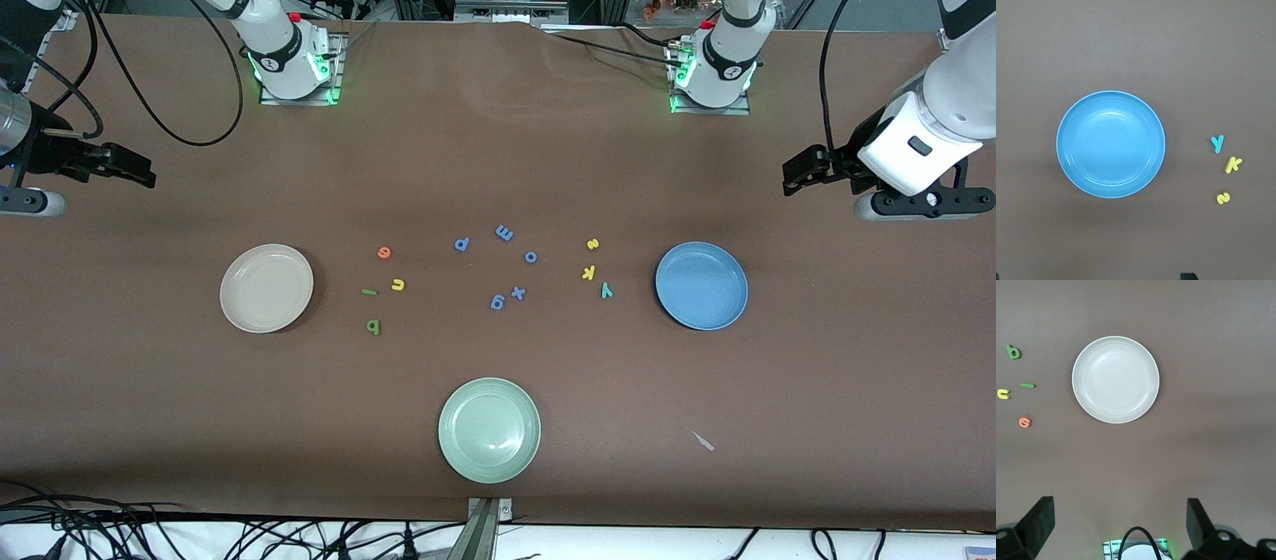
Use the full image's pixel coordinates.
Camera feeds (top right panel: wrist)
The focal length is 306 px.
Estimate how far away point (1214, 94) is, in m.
0.557
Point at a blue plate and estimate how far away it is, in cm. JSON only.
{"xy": [1112, 145], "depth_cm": 56.9}
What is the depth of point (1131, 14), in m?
0.528
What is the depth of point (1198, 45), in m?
0.539
